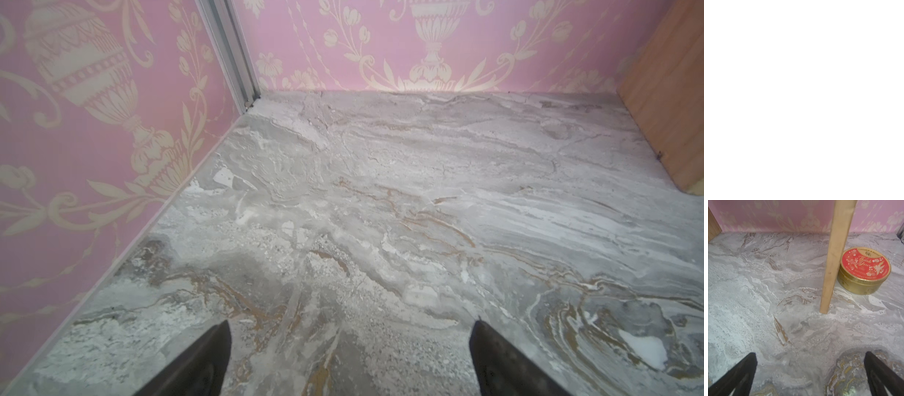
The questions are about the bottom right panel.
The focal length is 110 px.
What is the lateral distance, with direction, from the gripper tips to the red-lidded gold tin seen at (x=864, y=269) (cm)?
10.4 centimetres to the right
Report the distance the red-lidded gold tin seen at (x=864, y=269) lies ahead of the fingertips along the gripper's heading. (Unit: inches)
5.7 inches
